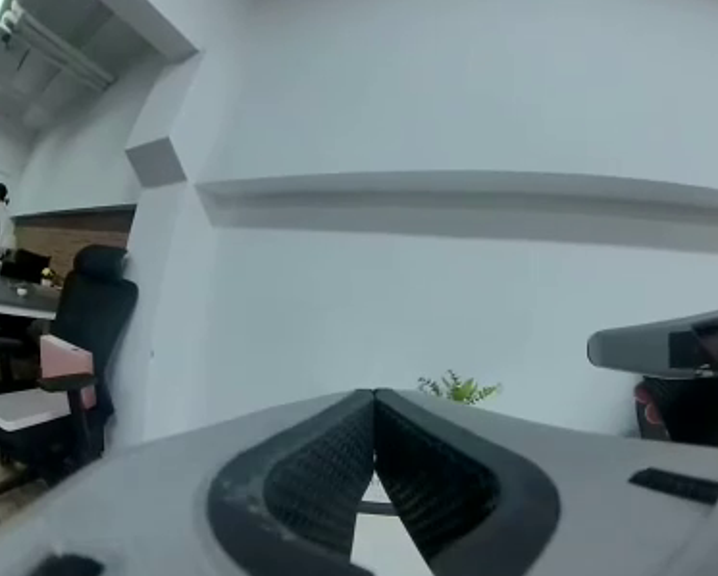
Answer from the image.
### Find the depth of the point at (349, 83).
1) 92.7 centimeters 2) 146.2 centimeters
1

### How much greater is the camera distance to the point at (133, 228) than to the point at (239, 436)?
1) 62.2 centimeters 2) 114.4 centimeters 3) 33.8 centimeters 4) 18.4 centimeters
2

### Along the viewing direction, how far away is the point at (491, 311)?
1) 47.7 centimeters 2) 81.5 centimeters
2

### How far apart, point to point, are the point at (566, 343) and the point at (253, 305)?
1) 184.5 centimeters 2) 108.2 centimeters 3) 536.7 centimeters 4) 314.7 centimeters
2

### I need to know which is nearer the camera, the point at (253, 305) or the point at (566, 343).
1) the point at (566, 343) 2) the point at (253, 305)
1

### Work out how far the point at (293, 4) is from the camera's viewpoint.
1) 38.6 centimeters 2) 67.4 centimeters 3) 117.7 centimeters
3

### Length of the straight line joining the point at (239, 436) and the point at (293, 4)?
1) 199.9 centimeters 2) 902.9 centimeters 3) 424.9 centimeters
1

